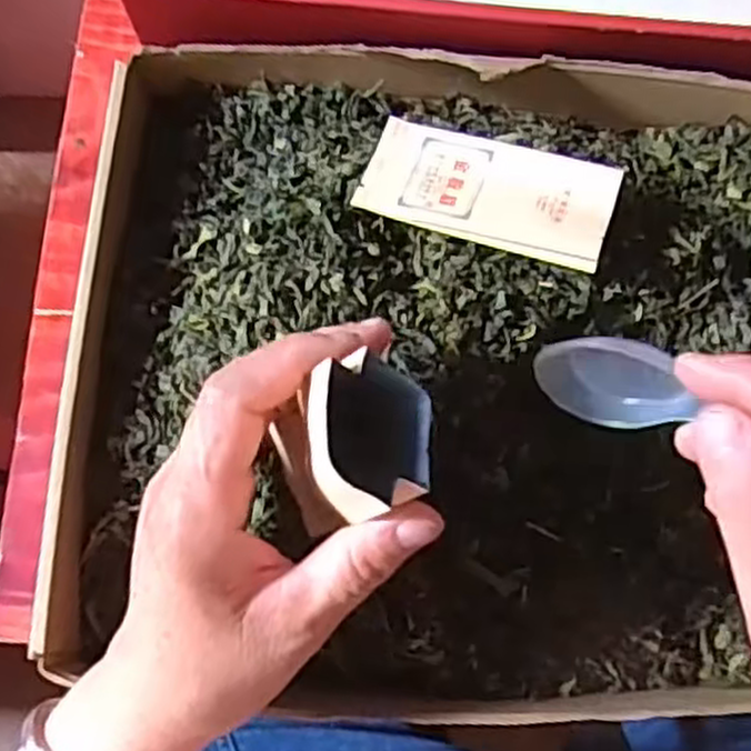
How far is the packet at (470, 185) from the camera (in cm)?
38.6
